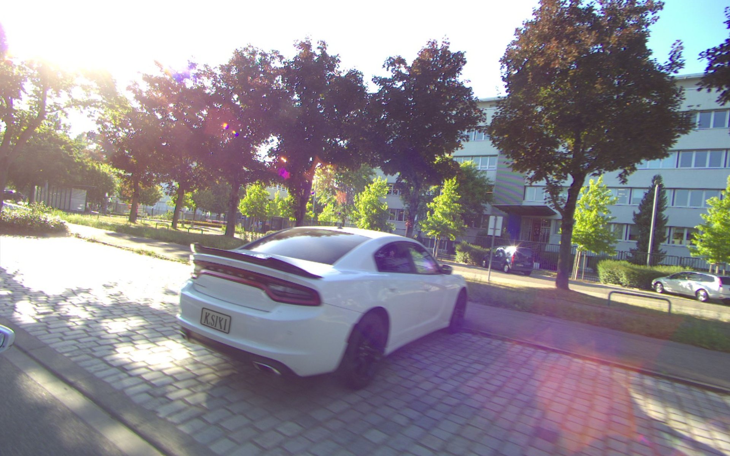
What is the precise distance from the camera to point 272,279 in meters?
3.02

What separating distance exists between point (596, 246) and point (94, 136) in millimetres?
37170

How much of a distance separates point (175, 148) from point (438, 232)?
20035 mm

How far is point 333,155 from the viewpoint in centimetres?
2096

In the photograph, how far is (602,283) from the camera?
25883 millimetres

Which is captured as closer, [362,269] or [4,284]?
[362,269]

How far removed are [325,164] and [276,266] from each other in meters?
18.0

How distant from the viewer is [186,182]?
93.0ft

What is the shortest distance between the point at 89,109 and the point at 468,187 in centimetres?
3363

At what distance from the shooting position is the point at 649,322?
8733 millimetres

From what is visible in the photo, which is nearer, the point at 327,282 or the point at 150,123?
the point at 327,282

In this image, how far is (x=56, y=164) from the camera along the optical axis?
125 feet

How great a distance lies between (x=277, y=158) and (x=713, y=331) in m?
16.5

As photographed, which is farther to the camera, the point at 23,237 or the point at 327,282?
the point at 23,237

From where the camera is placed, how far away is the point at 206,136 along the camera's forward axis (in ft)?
75.7

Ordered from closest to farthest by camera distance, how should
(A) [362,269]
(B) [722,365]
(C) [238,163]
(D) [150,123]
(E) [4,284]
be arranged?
(A) [362,269] → (B) [722,365] → (E) [4,284] → (C) [238,163] → (D) [150,123]

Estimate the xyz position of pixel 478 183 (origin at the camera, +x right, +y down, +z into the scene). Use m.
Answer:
(12.75, -5.99, 42.57)

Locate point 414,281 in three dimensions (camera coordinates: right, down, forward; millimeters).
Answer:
(565, 496, 4465)

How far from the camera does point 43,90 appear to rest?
14.5 metres

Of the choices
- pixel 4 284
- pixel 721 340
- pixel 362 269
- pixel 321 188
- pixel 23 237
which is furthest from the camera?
pixel 321 188

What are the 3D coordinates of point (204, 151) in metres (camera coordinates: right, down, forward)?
(-9.76, -5.05, 22.56)

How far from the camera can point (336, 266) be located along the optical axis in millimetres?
3519

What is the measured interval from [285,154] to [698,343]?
16.1m
